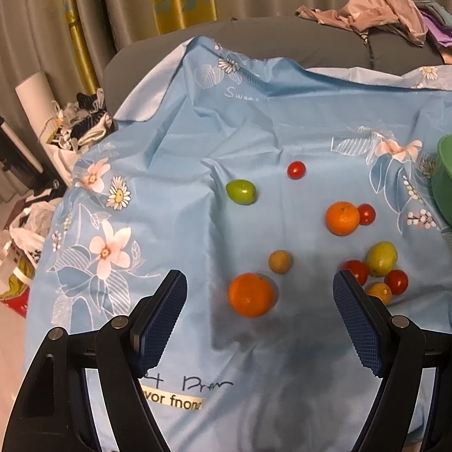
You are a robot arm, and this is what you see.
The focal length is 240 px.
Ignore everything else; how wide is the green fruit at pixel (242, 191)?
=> 4 cm.
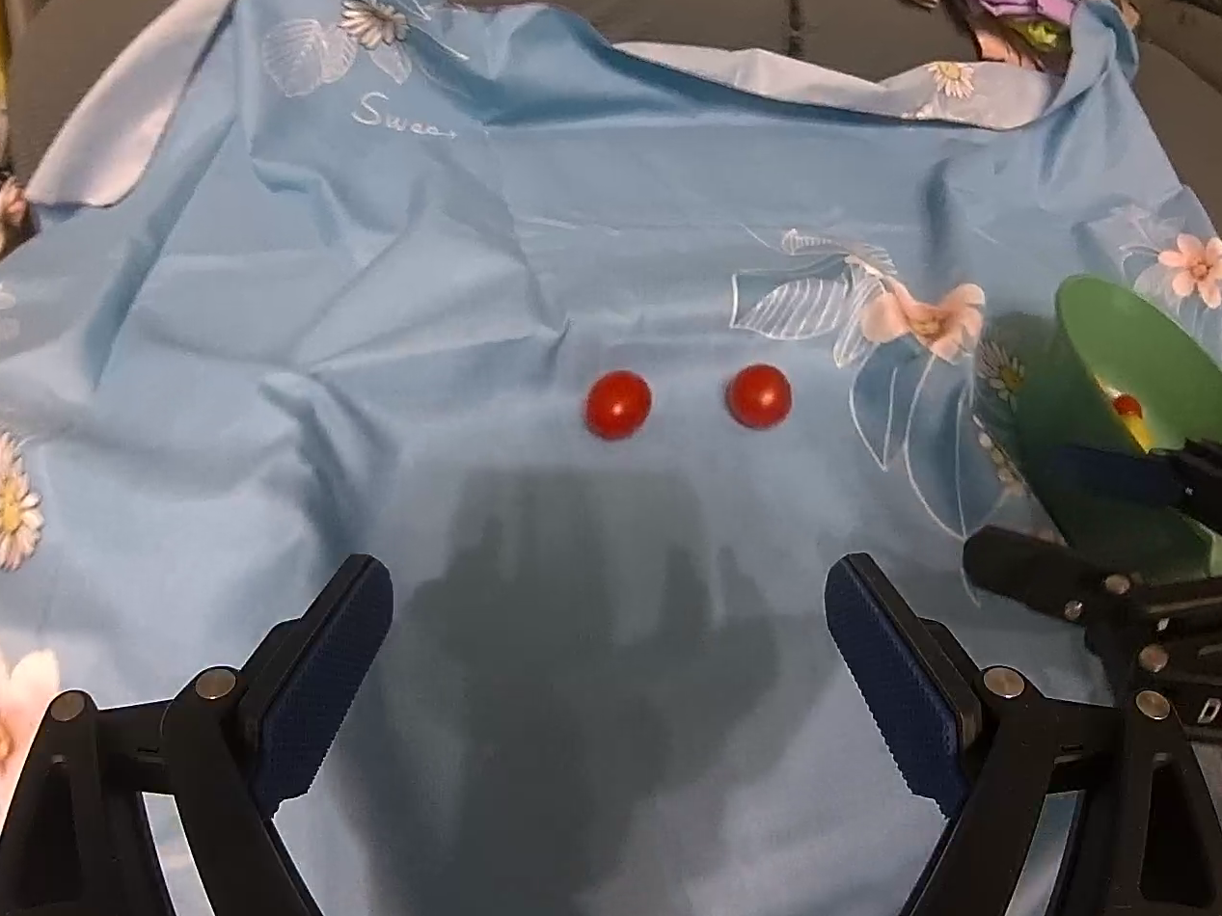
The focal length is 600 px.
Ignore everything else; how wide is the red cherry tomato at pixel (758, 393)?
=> 3 cm.
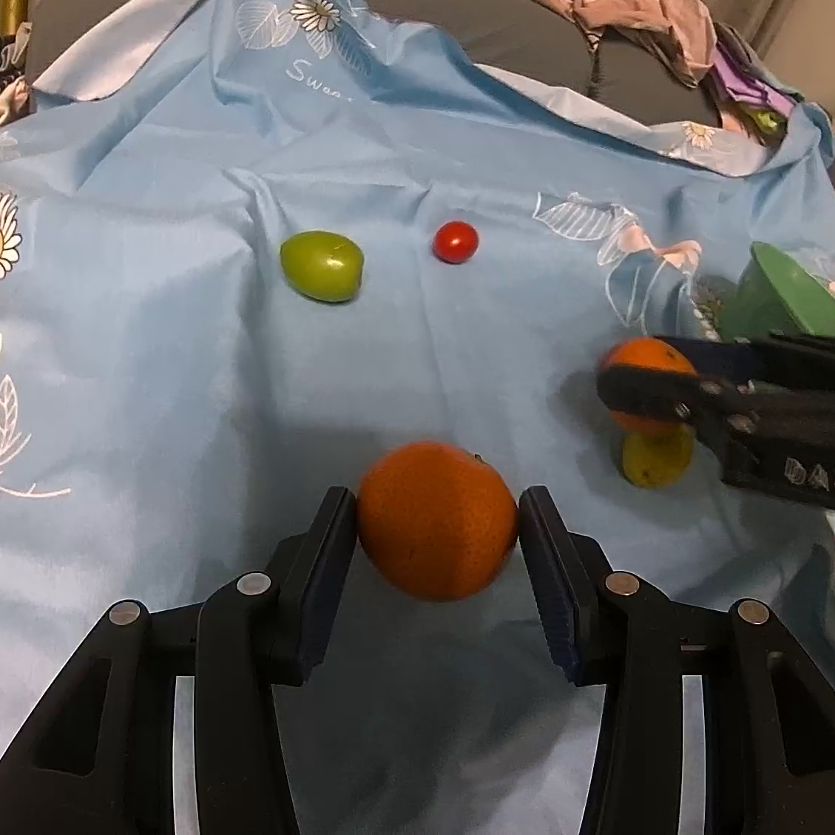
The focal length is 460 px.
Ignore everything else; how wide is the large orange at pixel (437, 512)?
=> 4 cm.
